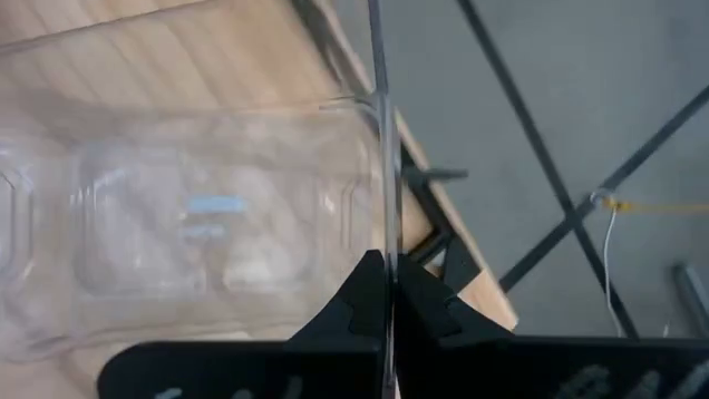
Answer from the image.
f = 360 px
[request] The spot at (75, 75) is how far from the camera? Answer in m. No need to be exact.
[reply] 0.3
[request] which one closer to camera, the spot at (514, 65) or the spot at (653, 15)?
[reply] spot at (514, 65)
[request] Need depth of the spot at (409, 232) from the camera. Answer in m. No need to be exact.
[reply] 0.5
[request] Give me the depth of the spot at (417, 81). Answer in m. No need to be exact.
[reply] 1.5
